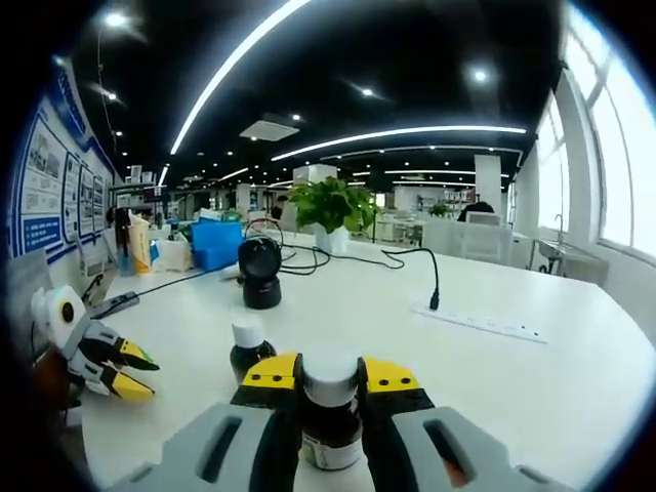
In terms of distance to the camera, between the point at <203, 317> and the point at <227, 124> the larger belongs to the point at <227, 124>.
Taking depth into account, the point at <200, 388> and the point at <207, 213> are 55.7 centimetres apart.
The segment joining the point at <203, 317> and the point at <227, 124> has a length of 461.0 centimetres.
